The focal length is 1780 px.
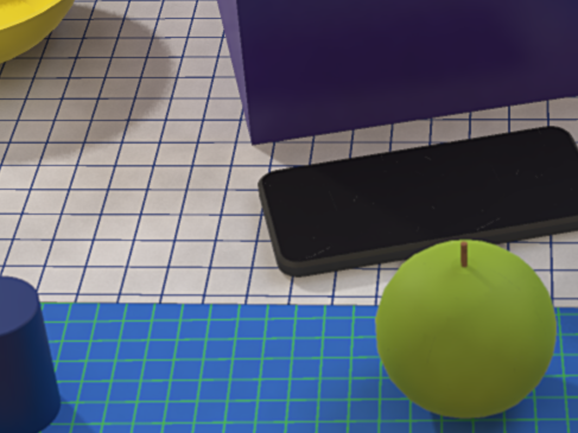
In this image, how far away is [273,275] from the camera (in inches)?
28.95

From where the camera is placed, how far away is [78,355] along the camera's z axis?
70.7 centimetres

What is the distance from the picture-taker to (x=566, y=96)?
819 mm

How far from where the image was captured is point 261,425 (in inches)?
26.32

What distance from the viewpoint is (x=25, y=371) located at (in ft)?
2.146

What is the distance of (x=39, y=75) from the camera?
867 millimetres

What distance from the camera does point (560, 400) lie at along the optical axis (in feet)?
2.188

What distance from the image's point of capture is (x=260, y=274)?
73.7 cm

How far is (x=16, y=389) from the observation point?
25.84 inches

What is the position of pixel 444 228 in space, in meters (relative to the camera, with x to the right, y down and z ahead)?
(0.065, 0.005, 0.738)

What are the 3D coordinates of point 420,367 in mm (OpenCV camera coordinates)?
(47, 53, 632)
